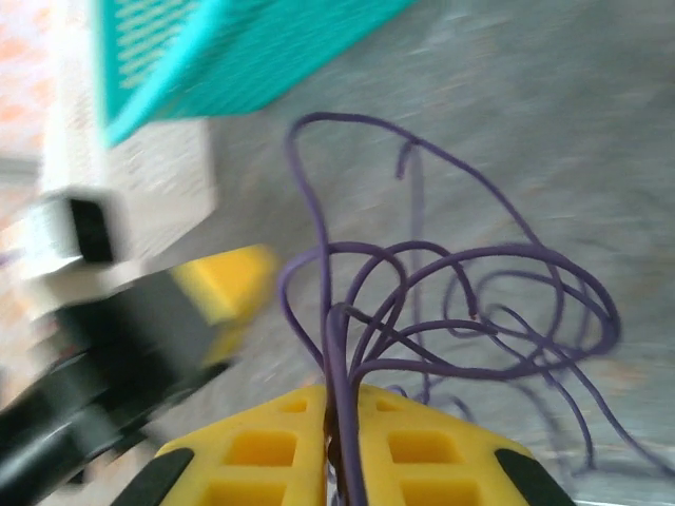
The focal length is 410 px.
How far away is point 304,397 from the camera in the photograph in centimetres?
8.3

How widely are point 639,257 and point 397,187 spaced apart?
114 mm

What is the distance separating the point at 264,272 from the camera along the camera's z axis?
0.689 ft

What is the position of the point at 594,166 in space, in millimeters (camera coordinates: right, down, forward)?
(90, -30, 146)

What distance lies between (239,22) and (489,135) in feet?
0.374

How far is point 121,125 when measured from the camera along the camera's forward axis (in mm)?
243

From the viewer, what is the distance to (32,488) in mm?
216

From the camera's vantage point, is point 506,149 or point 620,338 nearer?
point 620,338

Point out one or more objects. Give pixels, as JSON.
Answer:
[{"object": "purple cables", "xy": [335, 338]}]

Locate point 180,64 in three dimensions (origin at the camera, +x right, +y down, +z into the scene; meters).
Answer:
(-0.066, -0.076, 0.168)

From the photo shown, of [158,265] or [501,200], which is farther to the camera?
[158,265]

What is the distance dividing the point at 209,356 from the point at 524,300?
143mm

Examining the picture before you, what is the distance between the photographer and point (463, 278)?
0.617ft

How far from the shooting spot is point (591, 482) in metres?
0.150

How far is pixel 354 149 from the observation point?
24.3 centimetres

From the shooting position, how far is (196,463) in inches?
2.38

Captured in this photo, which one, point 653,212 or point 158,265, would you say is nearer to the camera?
point 653,212

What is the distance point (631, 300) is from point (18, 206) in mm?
933
